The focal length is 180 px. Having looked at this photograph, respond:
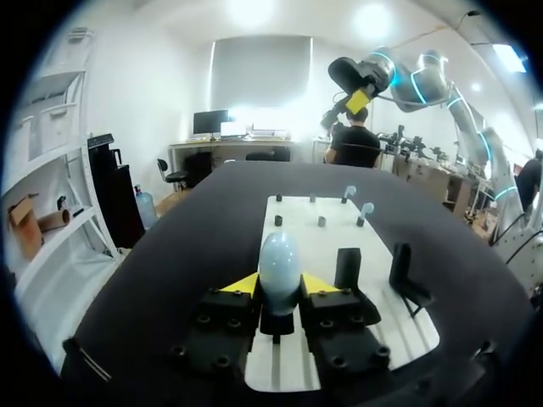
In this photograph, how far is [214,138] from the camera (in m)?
2.02

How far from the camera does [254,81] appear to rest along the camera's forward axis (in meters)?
2.14

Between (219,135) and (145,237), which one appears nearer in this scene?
(145,237)

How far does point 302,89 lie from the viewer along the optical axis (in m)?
2.19

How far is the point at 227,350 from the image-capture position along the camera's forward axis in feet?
0.16

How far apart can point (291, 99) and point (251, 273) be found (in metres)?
2.67

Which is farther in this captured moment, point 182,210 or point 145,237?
point 182,210

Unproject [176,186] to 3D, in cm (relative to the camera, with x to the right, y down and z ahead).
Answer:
(-139.9, -28.0, 214.3)

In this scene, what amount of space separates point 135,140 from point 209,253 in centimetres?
198.8

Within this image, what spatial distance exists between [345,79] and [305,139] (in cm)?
233.4

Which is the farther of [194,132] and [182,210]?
[194,132]

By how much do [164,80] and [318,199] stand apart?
8.039ft

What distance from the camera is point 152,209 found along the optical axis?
1.36 metres

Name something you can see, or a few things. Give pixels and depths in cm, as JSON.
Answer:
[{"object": "pale-blue egg-shaped earbud case", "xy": [279, 259], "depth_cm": 9.1}]

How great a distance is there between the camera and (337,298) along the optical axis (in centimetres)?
7.6

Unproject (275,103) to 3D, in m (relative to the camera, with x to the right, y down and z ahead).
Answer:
(-0.060, -1.511, 2.292)

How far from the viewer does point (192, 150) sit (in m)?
2.34

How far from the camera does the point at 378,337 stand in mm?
92
